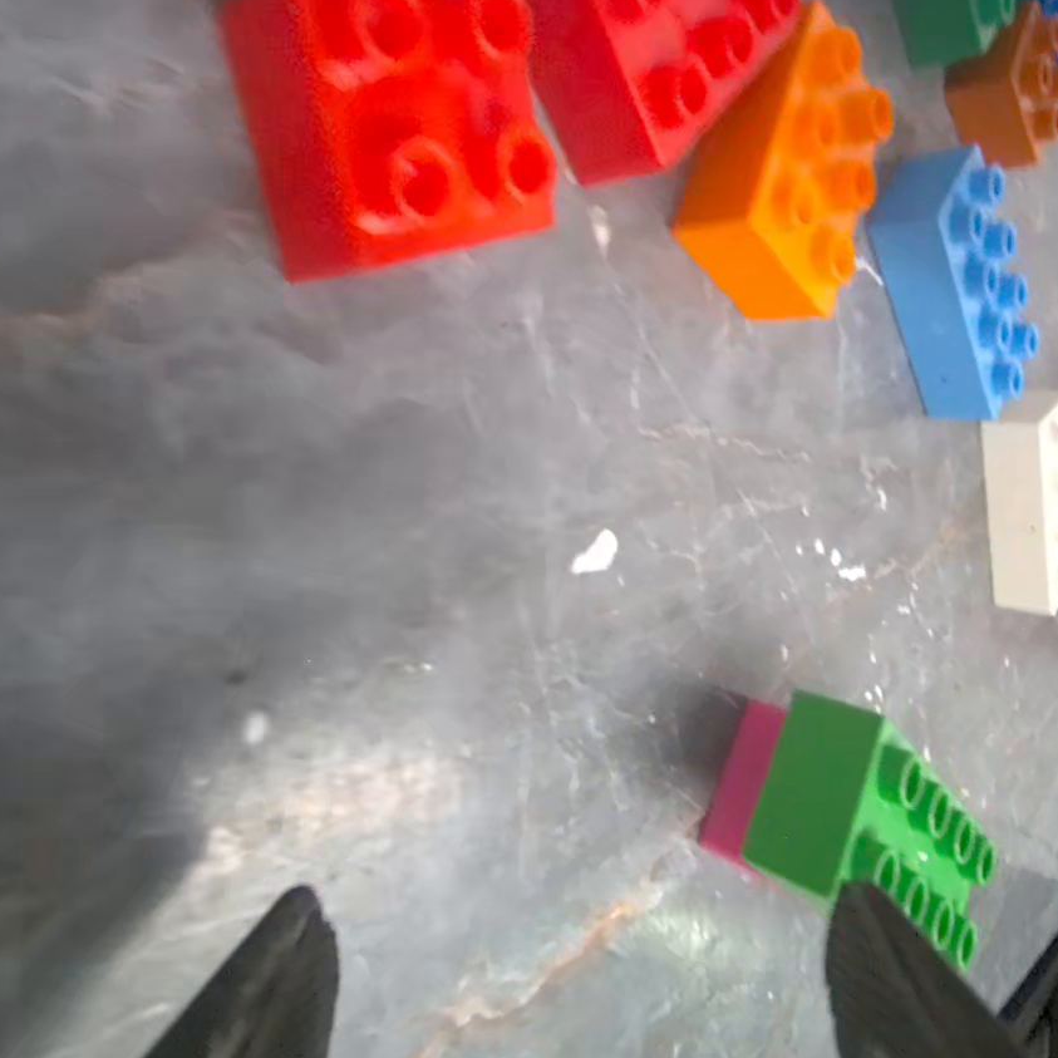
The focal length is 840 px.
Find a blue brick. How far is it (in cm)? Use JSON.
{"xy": [940, 241], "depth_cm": 20.9}
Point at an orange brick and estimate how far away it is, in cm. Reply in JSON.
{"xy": [781, 188], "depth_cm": 15.2}
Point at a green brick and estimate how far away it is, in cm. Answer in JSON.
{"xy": [856, 816], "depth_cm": 14.6}
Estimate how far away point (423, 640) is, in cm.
12.6
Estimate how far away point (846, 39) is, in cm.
16.2
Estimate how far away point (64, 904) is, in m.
0.094
